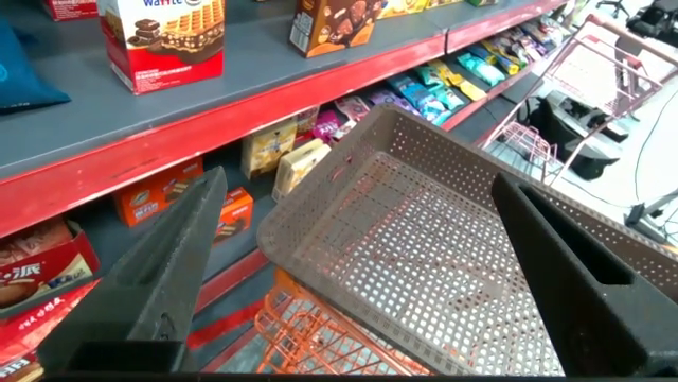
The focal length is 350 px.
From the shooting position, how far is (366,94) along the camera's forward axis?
1.173 metres

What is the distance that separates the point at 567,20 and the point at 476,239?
2455 mm

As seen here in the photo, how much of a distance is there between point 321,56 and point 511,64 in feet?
4.754

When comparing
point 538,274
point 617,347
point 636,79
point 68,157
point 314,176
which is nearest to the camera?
point 617,347

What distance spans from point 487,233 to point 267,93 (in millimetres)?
380

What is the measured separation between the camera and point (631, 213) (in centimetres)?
188.7

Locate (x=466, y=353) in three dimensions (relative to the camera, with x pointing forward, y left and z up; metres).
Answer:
(0.400, -0.150, -0.191)

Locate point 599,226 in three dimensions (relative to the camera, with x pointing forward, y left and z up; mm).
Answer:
(496, -377, -54)

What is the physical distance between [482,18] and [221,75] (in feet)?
2.110

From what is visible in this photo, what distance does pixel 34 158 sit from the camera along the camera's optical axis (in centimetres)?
26.6

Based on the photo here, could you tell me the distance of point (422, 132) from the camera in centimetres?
55.4

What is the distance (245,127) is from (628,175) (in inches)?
101.95

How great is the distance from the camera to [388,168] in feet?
1.875

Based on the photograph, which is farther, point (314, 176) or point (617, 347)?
point (314, 176)

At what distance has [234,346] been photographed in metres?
0.974

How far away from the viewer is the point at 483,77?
145.4cm

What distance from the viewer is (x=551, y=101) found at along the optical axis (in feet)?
6.872

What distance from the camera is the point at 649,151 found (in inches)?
94.41

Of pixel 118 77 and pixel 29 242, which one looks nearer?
pixel 118 77

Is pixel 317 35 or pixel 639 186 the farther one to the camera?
pixel 639 186

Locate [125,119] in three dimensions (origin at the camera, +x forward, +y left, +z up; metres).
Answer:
(0.315, 0.194, 0.064)

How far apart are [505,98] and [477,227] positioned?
1900 mm

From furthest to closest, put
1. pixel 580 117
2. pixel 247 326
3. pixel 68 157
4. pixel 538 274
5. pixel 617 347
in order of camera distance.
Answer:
pixel 580 117 > pixel 247 326 > pixel 68 157 > pixel 538 274 > pixel 617 347
